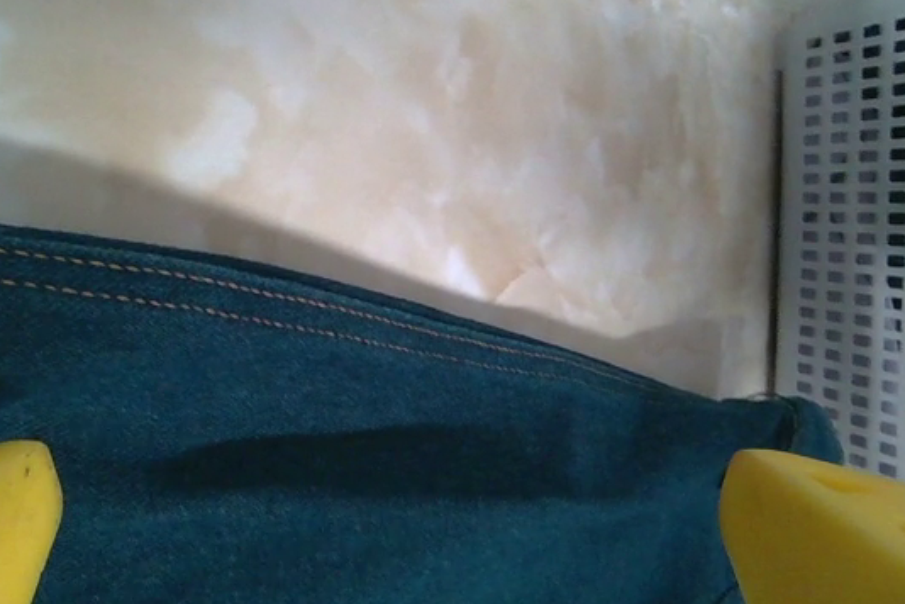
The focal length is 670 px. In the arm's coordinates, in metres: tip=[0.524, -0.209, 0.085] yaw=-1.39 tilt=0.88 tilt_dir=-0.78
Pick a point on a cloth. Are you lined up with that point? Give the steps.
Cloth: at (295, 455)
Going straight down, the gripper lands at: (198, 409)
Error right in the image ≈ 0.023 m
Error up in the image ≈ -0.014 m
Image right, in the arm's axes = (cos(yaw), sin(yaw)) = (cos(-1.39), sin(-1.39)) = (0.180, -0.984)
Image up, in the arm's axes = (-sin(yaw), cos(yaw)) = (0.984, 0.180)
Move = error right × image right + error up × image up = 0.023 × (0.180, -0.984) + (-0.014) × (0.984, 0.180) = (-0.010, -0.025) m
New position = tip + move = (0.524, -0.209) + (-0.010, -0.025) = (0.514, -0.234) m
Distance to move = √((-0.010)² + (-0.025)²) = 0.027 m
Lined up (within 0.02 m)? 0.027 ≥ 0.02, so no
